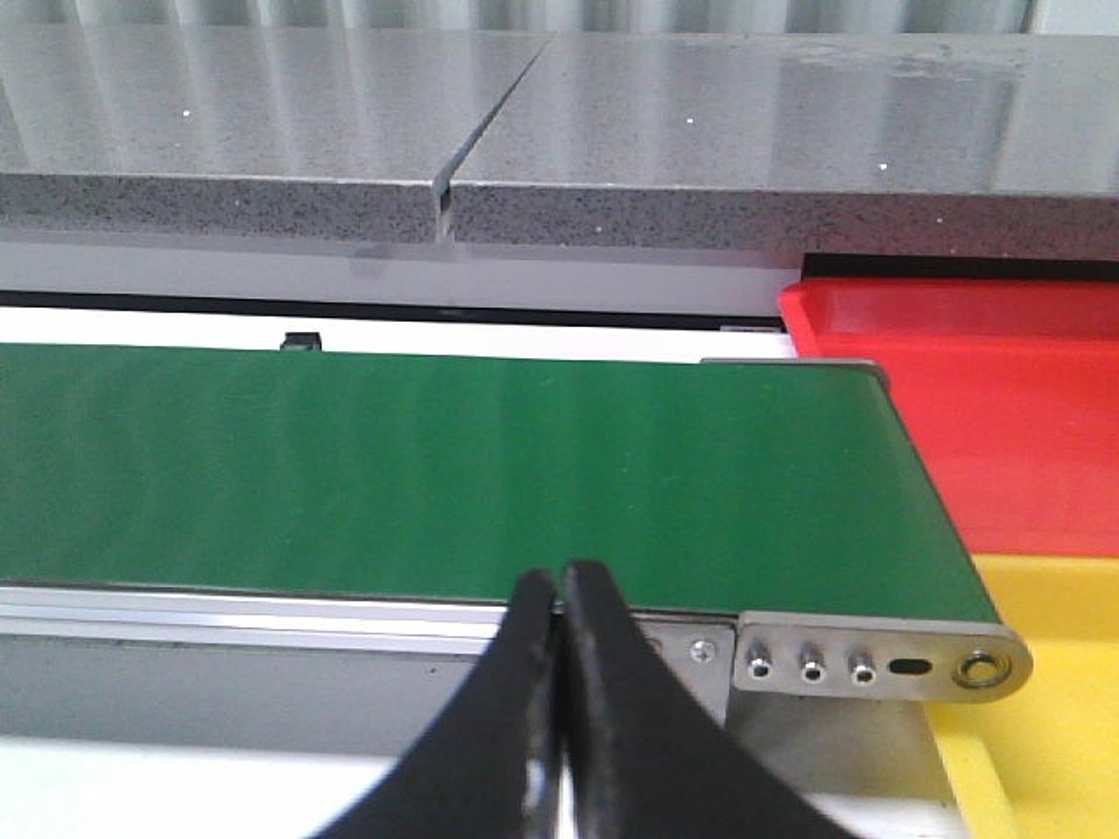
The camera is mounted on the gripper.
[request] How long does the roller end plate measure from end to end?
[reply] roughly 8.1 cm
